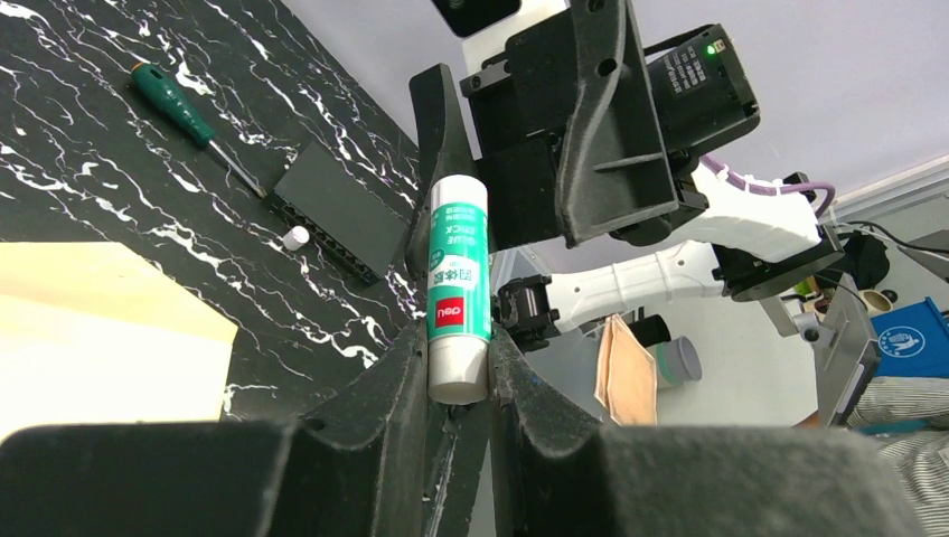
width of the glue stick at pixel (x=459, y=288) = 1.8 cm
the green-handled screwdriver at pixel (x=156, y=84) camera distance = 45.5 cm
